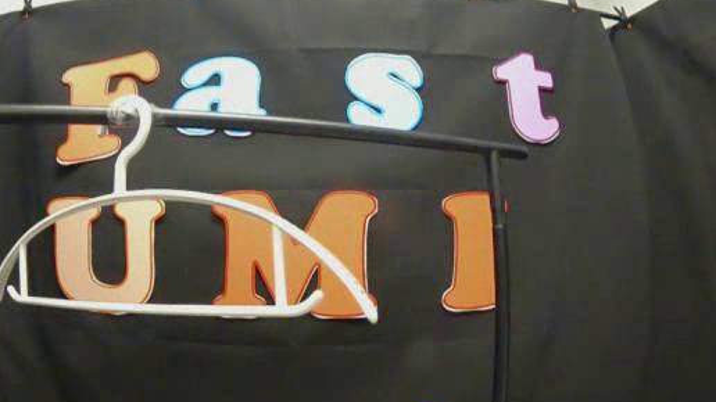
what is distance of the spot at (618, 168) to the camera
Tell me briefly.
Roughly 108.5 centimeters.

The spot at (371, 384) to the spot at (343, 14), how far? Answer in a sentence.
That's roughly 106.6 centimeters.

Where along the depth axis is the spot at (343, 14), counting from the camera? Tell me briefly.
About 110.9 centimeters from the camera.

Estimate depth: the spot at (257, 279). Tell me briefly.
Roughly 95.8 centimeters.

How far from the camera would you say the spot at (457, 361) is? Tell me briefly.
About 95.7 centimeters from the camera.

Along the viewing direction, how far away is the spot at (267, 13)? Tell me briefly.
About 109.4 centimeters from the camera.

